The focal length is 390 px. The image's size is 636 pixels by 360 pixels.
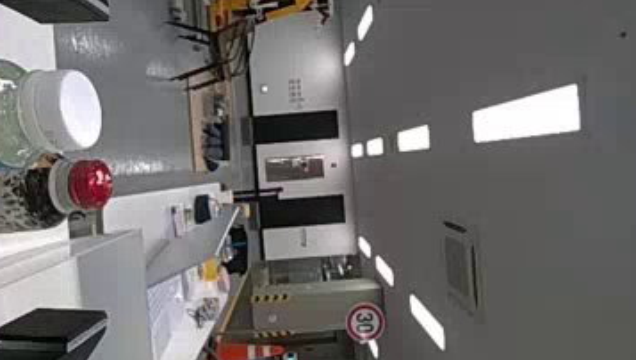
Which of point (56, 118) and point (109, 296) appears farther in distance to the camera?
point (109, 296)

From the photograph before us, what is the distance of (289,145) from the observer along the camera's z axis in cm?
788.7

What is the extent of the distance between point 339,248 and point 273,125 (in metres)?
2.91

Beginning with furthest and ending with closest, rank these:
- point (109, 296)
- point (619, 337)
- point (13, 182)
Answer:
point (619, 337) > point (109, 296) > point (13, 182)

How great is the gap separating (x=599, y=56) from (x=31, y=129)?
2.25 meters

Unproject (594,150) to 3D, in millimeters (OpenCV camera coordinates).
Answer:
(1307, -141, 1888)

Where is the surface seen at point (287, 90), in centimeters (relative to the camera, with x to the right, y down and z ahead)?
(-63.8, -186.7, 790.5)

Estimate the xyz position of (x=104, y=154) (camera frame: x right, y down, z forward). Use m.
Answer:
(-1.215, -0.146, 2.111)

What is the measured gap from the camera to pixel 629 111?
1701 millimetres

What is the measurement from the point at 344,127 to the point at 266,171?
1903mm

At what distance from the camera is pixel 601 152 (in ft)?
6.08

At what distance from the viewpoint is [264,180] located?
25.547 feet

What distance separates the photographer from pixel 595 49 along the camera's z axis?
1.84 meters

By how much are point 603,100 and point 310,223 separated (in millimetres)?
6466

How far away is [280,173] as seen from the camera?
25.959 feet

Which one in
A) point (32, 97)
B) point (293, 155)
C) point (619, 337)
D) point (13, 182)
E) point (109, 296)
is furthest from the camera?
point (293, 155)

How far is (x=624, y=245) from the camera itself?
177.6 centimetres

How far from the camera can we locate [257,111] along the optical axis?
7.81m

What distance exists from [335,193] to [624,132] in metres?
6.48

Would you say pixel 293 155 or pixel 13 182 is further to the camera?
pixel 293 155

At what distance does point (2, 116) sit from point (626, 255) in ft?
7.29

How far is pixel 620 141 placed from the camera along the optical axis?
1.75m

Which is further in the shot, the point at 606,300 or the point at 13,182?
the point at 606,300
